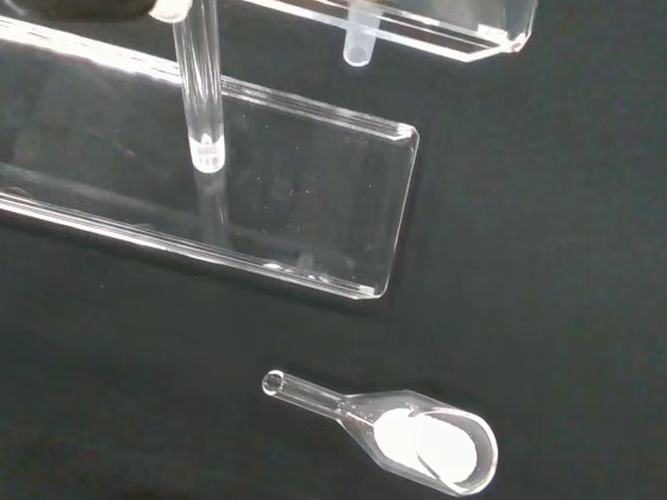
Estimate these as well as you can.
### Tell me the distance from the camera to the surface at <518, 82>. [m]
Roughly 0.40 m

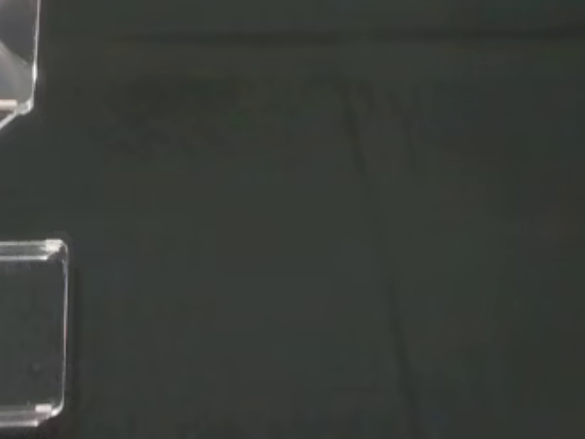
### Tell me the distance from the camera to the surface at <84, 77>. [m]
Roughly 0.62 m

